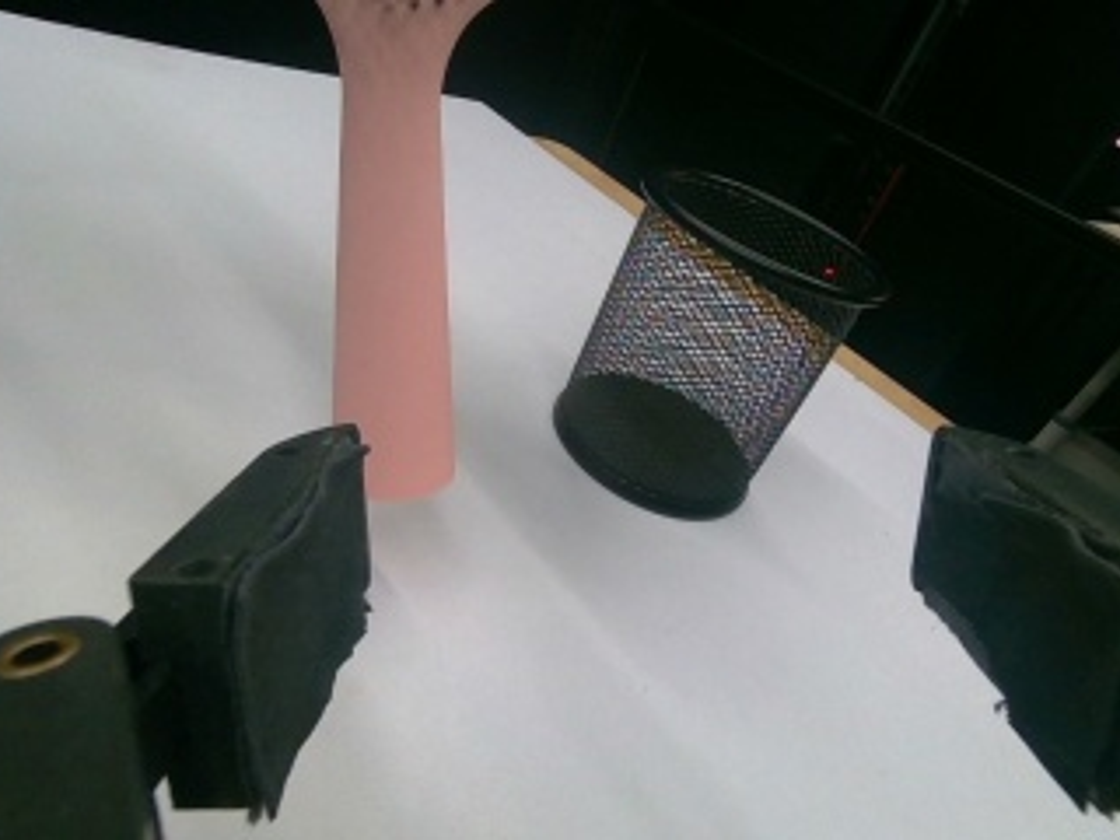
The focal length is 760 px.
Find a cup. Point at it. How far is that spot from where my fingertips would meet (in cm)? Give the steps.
Where the fingertips would meet: pixel (635, 478), depth: about 11.2 cm
Cup: pixel (743, 288), depth: about 22.7 cm
Forward = object depth - fingertip depth = 22.7 - 11.2 = 11.5 cm
Right of the fingertips: about 4.2 cm
Down from the fingertips: about -4.8 cm
Total distance = sqrt(forward^2 + right^2 + down^2) = sqrt(11.5^2 + 4.2^2 + (-4.8)^2) = 13.2 cm
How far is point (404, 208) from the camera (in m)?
0.149
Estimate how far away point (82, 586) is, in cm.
17.1
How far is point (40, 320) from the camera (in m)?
0.233
